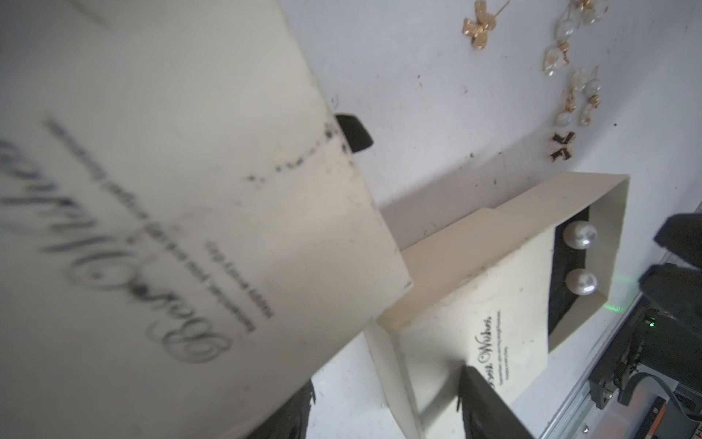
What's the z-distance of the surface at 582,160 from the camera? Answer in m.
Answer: The surface at 582,160 sits about 0.17m away.
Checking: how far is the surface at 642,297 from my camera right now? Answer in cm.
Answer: I'd say 30cm.
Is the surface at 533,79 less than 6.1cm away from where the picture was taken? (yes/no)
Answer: No
